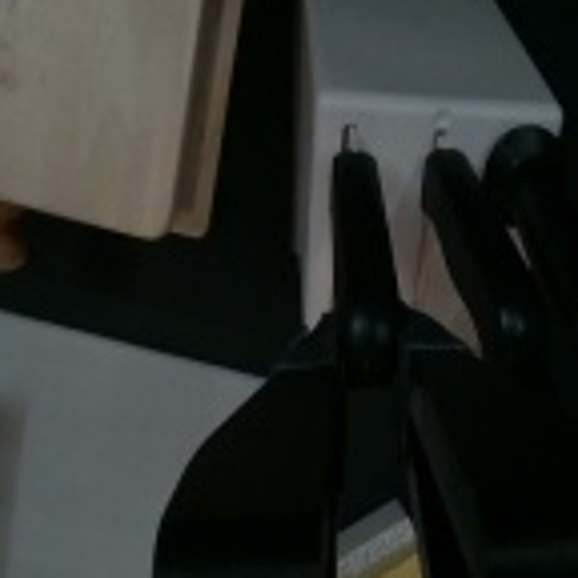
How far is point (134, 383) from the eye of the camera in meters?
0.313

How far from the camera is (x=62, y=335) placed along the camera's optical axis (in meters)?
0.312

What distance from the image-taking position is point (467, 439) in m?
0.088

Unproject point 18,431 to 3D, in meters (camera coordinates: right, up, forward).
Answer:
(-0.130, -0.051, 0.314)

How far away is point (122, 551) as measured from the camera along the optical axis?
31.5 centimetres

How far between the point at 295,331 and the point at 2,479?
0.492 feet

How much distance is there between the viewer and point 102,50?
20.2 cm

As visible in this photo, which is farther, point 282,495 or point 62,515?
point 62,515

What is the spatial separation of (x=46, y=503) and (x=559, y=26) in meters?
0.310

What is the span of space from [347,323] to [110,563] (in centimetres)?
23.6

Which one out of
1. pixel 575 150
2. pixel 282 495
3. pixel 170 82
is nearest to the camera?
pixel 282 495

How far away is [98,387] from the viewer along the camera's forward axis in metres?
0.313

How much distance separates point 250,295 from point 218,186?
0.043m

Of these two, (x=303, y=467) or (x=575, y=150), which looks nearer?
(x=303, y=467)

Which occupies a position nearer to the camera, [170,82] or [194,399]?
[170,82]

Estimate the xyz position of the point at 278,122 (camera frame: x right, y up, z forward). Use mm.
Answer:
(-5, 61, 309)

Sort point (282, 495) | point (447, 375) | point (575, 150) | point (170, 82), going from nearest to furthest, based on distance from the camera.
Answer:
point (282, 495) < point (447, 375) < point (170, 82) < point (575, 150)

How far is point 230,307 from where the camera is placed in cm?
31.2

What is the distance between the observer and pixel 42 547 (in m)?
0.315

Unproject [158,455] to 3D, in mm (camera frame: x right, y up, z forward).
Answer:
(-63, -60, 314)

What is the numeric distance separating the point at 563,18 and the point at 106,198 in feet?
0.774

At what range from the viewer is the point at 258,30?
0.307m

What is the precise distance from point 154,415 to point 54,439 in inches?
1.91
